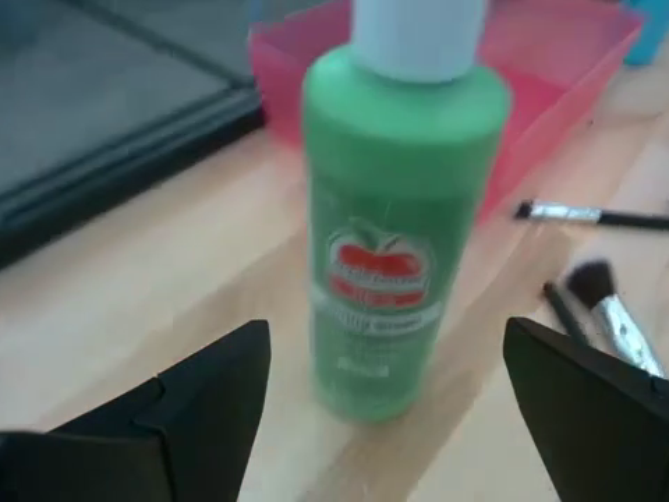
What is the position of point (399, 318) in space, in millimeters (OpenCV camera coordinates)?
(20, 20, 136)

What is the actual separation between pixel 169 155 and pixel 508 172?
0.216 m

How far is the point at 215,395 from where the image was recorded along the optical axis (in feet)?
0.235

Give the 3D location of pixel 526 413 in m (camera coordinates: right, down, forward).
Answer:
(0.041, 0.035, 0.094)

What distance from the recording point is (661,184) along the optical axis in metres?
0.302

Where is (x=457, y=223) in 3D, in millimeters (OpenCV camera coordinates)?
(32, -7, 115)

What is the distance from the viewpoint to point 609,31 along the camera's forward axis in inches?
14.06

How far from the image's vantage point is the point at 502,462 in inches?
6.97

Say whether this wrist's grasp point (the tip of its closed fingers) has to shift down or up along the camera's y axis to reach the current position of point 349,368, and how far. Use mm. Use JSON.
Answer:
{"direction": "down", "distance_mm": 22}

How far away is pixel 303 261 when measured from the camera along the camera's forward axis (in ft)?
0.830

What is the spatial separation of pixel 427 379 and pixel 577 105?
0.762ft

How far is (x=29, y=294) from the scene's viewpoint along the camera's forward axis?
9.36 inches

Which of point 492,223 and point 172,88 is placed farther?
point 172,88

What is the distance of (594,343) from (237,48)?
2.530 meters

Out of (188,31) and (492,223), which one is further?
(188,31)

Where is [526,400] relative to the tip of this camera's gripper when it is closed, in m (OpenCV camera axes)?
(0.026, 0.011, -0.016)

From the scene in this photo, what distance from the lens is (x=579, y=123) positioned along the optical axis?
357 mm

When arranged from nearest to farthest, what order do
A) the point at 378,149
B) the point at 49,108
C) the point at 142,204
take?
the point at 378,149 < the point at 142,204 < the point at 49,108

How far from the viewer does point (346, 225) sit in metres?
0.114

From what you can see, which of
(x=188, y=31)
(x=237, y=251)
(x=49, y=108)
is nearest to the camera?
(x=237, y=251)

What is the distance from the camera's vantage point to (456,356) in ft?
0.691

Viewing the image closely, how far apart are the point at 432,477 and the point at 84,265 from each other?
0.208 m

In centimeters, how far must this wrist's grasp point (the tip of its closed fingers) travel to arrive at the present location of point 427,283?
2.4

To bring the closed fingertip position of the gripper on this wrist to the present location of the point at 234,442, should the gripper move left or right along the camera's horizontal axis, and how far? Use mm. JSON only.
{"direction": "left", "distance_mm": 33}

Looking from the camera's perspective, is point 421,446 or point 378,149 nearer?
point 378,149

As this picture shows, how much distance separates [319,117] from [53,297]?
7.96 inches

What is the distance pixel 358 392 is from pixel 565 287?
0.454 feet
